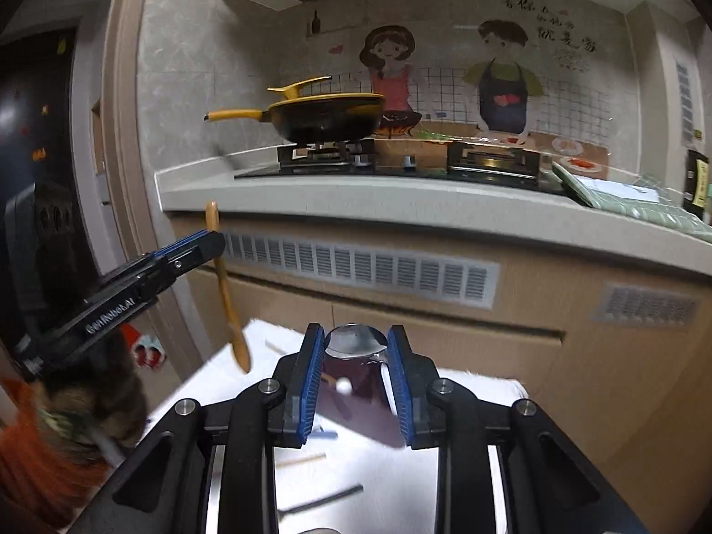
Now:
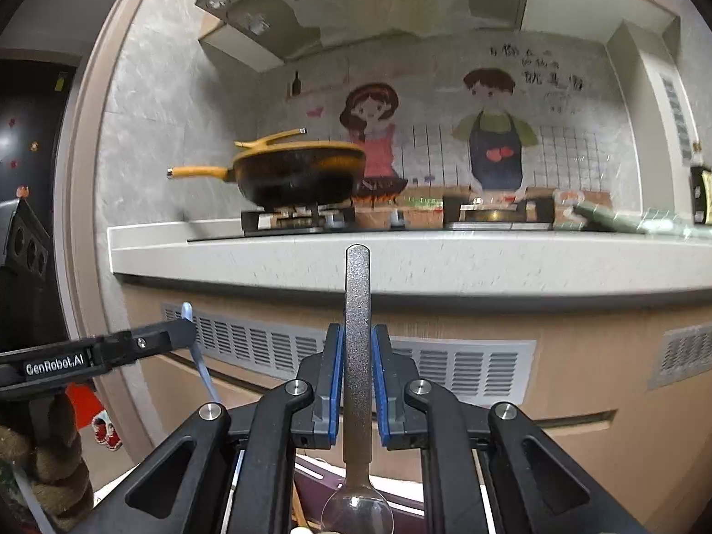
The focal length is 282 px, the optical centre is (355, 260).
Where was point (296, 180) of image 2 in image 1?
[326, 123]
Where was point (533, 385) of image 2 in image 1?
[499, 297]
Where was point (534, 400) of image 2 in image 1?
[500, 308]
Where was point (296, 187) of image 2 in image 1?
[326, 129]
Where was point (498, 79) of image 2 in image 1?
[511, 33]
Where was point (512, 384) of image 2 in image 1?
[484, 294]
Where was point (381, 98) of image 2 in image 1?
[398, 40]
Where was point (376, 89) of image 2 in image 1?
[393, 32]
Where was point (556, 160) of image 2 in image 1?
[560, 111]
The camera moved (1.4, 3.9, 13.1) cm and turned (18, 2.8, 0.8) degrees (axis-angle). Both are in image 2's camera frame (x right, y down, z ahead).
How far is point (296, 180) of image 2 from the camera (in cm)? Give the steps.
Same point in image 1: (326, 123)
Lens distortion: too large to triangulate
Estimated depth ≈ 51.9 cm
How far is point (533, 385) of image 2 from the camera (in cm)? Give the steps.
Same point in image 1: (499, 297)
Lens distortion: too large to triangulate
Estimated depth ≈ 24.0 cm
